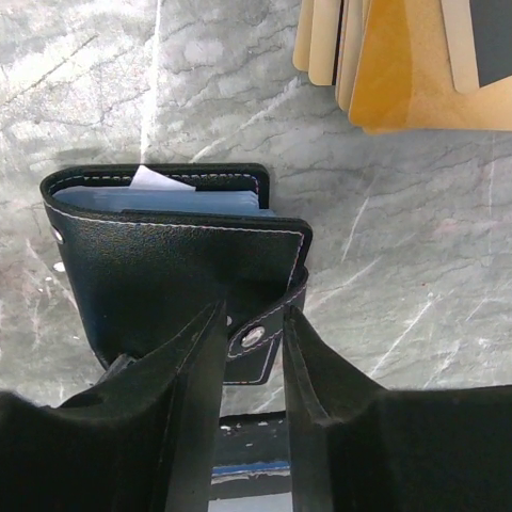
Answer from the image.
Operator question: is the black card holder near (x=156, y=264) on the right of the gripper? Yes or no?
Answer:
no
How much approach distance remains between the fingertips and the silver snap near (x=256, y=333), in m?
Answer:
0.009m
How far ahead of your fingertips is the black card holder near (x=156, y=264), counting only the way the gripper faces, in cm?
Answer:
1.4cm
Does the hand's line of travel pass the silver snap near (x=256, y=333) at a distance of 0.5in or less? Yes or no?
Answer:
no
